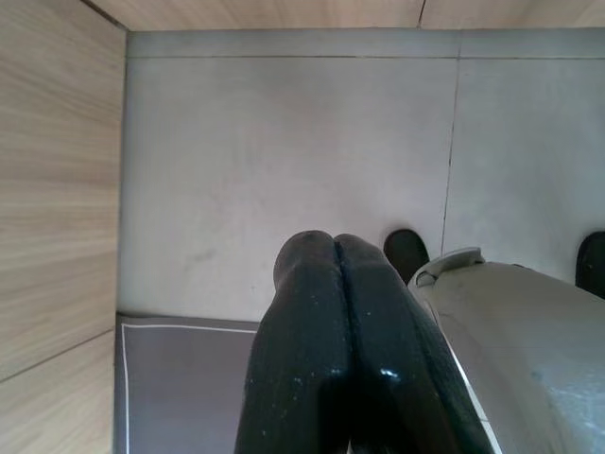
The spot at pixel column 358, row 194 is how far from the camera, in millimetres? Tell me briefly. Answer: Looking through the camera, the spot at pixel column 358, row 194 is about 630 millimetres away.
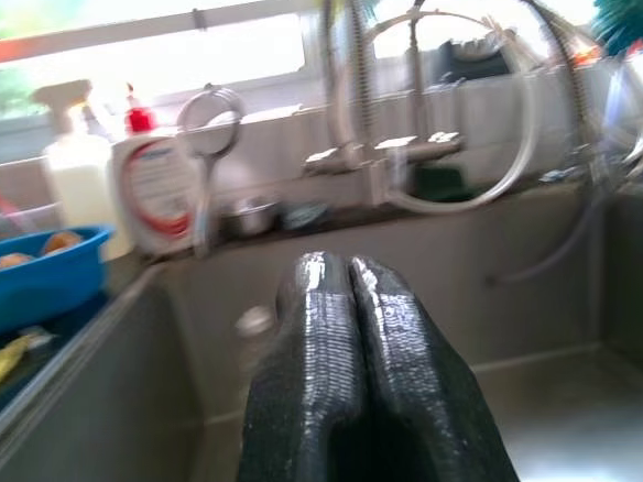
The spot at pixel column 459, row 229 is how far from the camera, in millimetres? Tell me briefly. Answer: Looking through the camera, the spot at pixel column 459, row 229 is about 509 millimetres away.
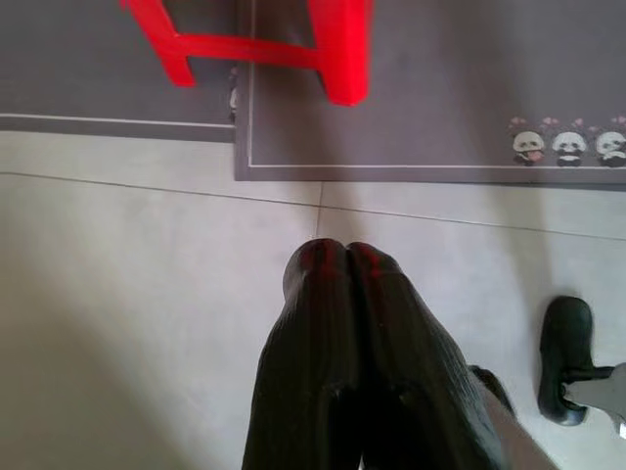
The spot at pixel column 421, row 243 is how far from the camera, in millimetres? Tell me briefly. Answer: Looking through the camera, the spot at pixel column 421, row 243 is about 634 millimetres away.
